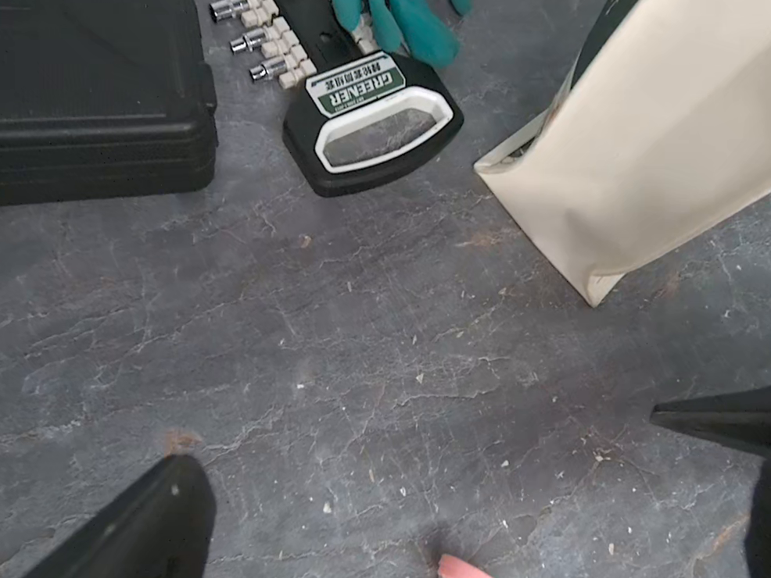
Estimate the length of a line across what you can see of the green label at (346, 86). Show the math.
True size ≈ 6.4 cm
Edges: (314, 100), (396, 67)
Size in the image = √((396 − 314)² + (100 − 67)²) = 88 px
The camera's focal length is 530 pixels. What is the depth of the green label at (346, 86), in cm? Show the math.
Distance = focal length × true size ÷ size in the image = 530 × 6.4 ÷ 88 = 38.5 cm
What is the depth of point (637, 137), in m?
0.278
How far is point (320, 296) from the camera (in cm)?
35.4
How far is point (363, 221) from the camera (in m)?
0.371
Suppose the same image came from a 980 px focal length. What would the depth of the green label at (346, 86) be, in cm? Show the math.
Distance = focal length × true size ÷ size in the image = 980 × 6.4 ÷ 88 = 71.3 cm
